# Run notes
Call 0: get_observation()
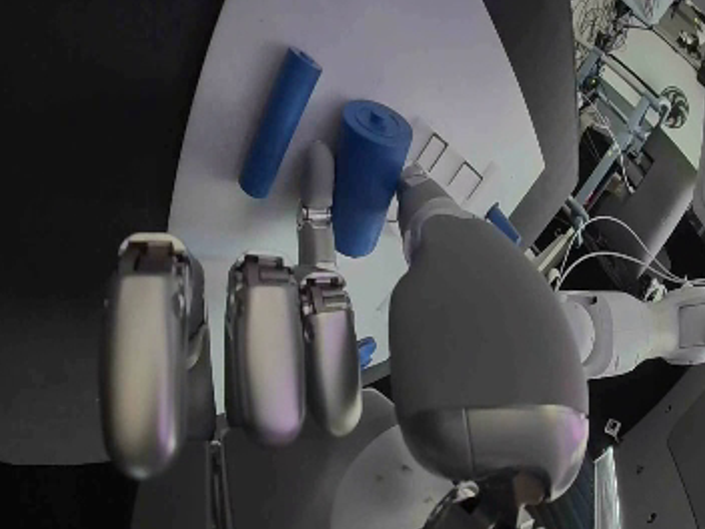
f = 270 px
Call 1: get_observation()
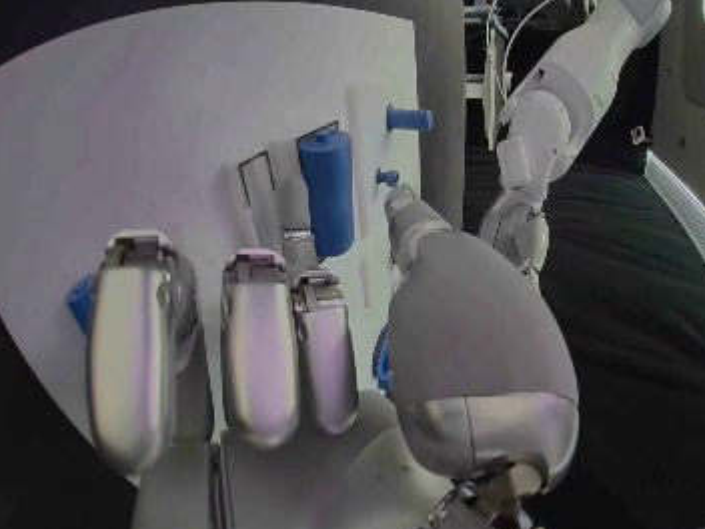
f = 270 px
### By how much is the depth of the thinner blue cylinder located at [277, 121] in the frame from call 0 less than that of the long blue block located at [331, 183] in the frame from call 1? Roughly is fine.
0.06 metres

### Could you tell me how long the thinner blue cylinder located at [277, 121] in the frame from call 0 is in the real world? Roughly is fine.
about 0.05 metres

